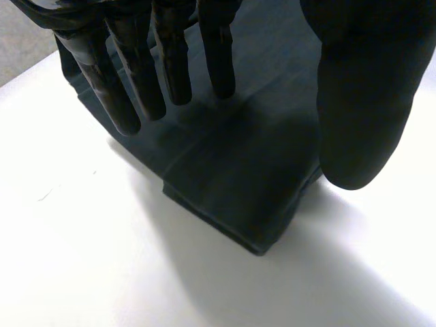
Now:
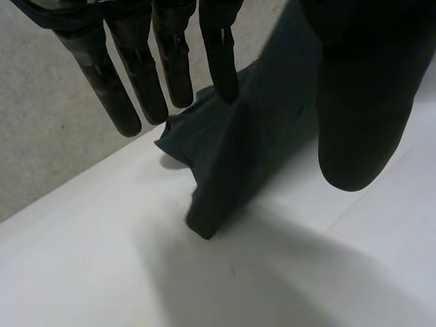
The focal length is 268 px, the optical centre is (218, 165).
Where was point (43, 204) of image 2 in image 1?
[23, 78]
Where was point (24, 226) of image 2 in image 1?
[13, 93]
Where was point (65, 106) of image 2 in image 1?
out of view
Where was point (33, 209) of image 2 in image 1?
[15, 83]
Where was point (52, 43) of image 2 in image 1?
out of view
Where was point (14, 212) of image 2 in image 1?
out of view
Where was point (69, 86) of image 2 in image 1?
out of view
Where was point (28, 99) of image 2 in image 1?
out of view
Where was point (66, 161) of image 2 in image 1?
[35, 41]
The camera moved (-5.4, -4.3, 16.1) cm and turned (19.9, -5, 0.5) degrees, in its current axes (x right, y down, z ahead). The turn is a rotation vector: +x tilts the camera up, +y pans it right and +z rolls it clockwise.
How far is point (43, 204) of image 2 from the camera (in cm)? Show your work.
In image 1: (23, 78)
Lens distortion: small
Without the rotation = (23, 78) rotated by (-19.9, 5, -0.5) degrees = (64, 177)
Shift in y = 177 - 204 = -27 px
Pixels from centre = 177 - 165 = 12 px
Depth = (focal length × move down - pixels from centre × move ahead) / shift = (268 × (-4.3) - 12 × 16.1) / (-27) = (-1152.4 - 193.2) / (-27) = -1345.6 / (-27) = 49.8 cm
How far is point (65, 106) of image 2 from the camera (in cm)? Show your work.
In image 1: out of view, so can't triangulate
Depth by eye ≈ 54.6 cm
